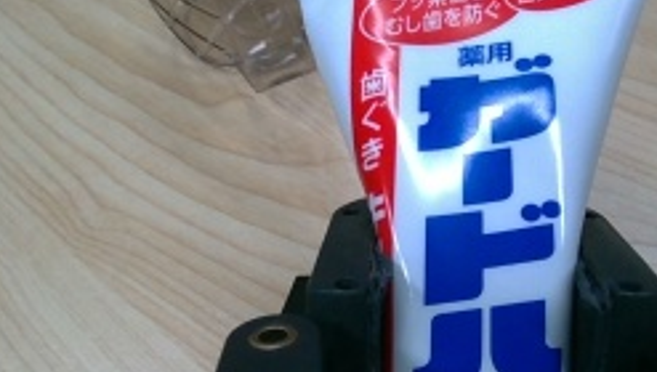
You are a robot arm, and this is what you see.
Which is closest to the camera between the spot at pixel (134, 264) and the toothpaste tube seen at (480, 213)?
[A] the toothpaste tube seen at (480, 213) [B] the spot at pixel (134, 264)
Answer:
A
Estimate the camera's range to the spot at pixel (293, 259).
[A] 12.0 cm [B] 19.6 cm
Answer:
B
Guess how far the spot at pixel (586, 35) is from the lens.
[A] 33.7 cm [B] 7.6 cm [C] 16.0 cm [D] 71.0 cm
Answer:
B
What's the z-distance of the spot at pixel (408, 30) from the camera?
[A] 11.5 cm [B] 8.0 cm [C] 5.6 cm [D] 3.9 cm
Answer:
B
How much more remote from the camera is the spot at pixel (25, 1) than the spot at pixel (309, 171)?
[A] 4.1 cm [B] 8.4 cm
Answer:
B
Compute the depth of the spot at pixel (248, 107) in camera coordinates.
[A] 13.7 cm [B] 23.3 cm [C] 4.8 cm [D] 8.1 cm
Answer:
B
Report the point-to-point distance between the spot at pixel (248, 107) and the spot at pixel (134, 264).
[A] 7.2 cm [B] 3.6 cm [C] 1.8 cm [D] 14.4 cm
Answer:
A
